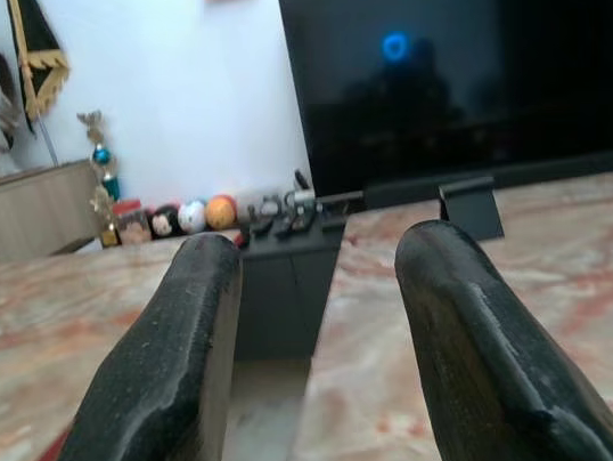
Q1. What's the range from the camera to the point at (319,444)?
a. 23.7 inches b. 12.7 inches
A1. b

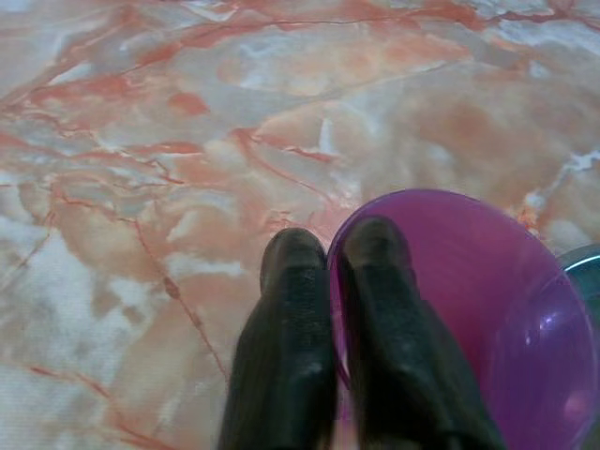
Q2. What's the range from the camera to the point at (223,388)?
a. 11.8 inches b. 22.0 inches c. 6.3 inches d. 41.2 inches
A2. c

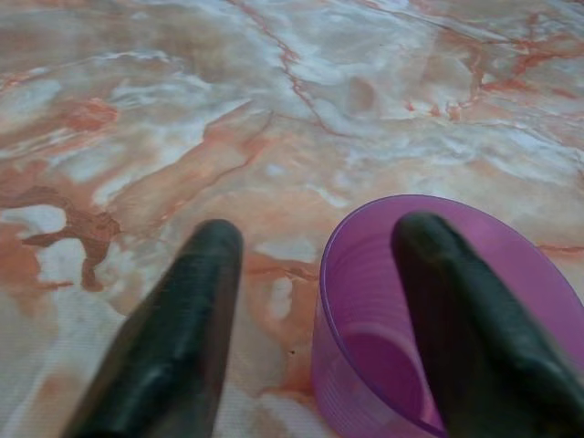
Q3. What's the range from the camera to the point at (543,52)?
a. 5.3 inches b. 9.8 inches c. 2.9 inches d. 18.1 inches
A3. d

